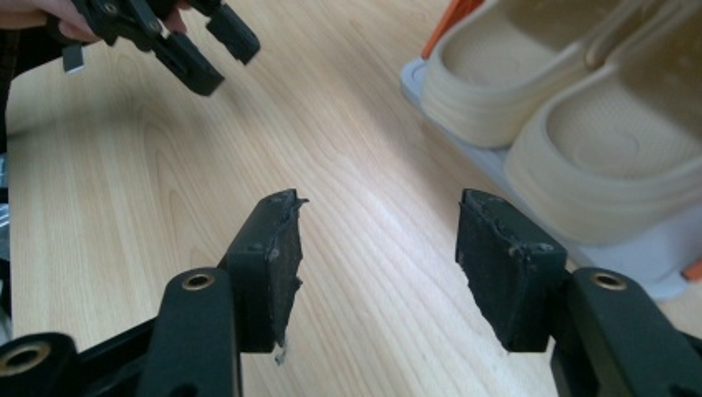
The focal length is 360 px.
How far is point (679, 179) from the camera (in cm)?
16.7
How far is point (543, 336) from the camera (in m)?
0.075
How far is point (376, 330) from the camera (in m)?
0.211
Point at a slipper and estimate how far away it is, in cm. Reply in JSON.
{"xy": [603, 162], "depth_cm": 21.9}
